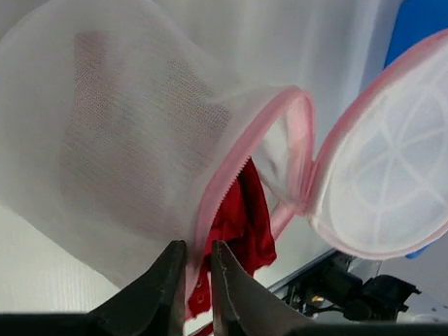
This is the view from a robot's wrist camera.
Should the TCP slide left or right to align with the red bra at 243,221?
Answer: In this image, the red bra at 243,221 sits on the gripper's right.
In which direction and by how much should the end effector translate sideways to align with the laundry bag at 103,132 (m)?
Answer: Taken left-right from the claw, the laundry bag at 103,132 is located 0.042 metres to the left.
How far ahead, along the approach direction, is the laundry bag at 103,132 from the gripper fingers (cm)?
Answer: To be level with the laundry bag at 103,132, the gripper must still advance 5.0 centimetres.
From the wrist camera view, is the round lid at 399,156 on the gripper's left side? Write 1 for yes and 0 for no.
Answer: 0
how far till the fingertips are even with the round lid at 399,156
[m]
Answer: For the fingertips to be even with the round lid at 399,156, the arm must advance 0.107 metres.
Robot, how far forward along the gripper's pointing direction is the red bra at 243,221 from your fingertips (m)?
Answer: Measured along the approach axis, the fingertips are short of the red bra at 243,221 by 0.031 metres.
